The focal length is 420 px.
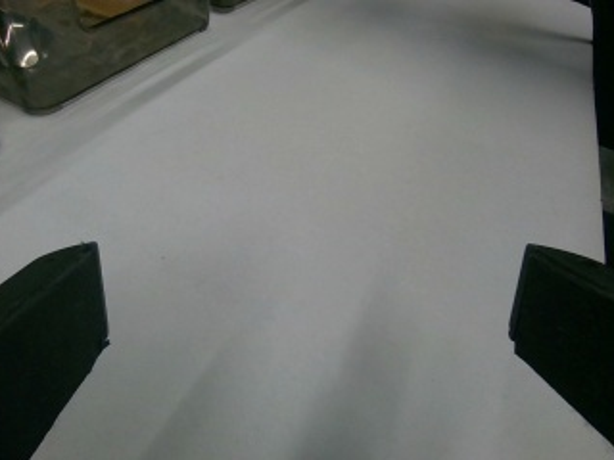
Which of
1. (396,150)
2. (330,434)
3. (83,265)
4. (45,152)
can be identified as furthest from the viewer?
(396,150)

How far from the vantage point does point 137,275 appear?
150mm

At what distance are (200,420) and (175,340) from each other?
1.09 inches

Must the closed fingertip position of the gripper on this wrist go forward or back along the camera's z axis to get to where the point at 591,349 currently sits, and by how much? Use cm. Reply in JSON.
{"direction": "back", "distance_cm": 4.0}

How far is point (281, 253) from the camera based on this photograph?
0.17 meters

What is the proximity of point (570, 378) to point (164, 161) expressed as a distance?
17.2 centimetres

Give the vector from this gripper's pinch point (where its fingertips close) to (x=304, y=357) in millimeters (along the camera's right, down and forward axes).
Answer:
(-1, 36, 28)

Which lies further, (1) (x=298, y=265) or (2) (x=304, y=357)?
(1) (x=298, y=265)

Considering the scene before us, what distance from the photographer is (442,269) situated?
0.595ft

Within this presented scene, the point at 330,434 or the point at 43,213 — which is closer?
the point at 330,434

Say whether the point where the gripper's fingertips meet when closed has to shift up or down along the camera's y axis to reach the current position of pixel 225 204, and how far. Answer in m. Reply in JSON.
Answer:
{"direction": "up", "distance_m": 0.019}

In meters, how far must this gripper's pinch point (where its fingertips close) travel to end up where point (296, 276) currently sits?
0.05

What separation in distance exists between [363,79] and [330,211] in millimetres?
130

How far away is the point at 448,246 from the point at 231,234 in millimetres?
96

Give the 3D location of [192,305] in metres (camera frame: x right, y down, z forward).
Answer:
(-0.041, 0.027, 0.146)

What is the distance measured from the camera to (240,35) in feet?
0.96

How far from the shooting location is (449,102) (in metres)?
0.28

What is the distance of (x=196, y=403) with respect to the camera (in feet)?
0.41

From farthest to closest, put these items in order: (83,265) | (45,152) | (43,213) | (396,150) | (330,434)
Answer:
(396,150), (45,152), (43,213), (330,434), (83,265)

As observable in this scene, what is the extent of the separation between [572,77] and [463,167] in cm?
18.0

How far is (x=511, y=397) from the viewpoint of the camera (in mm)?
148

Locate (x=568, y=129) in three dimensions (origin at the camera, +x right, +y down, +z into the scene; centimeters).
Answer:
(16.8, -6.5, 28.3)

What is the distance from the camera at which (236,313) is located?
14.8cm

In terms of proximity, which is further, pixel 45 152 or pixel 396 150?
pixel 396 150

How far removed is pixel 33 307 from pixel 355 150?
0.19m

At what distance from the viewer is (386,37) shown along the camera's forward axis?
331 mm

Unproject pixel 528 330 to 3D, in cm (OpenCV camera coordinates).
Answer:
(4.3, 2.0, 8.6)
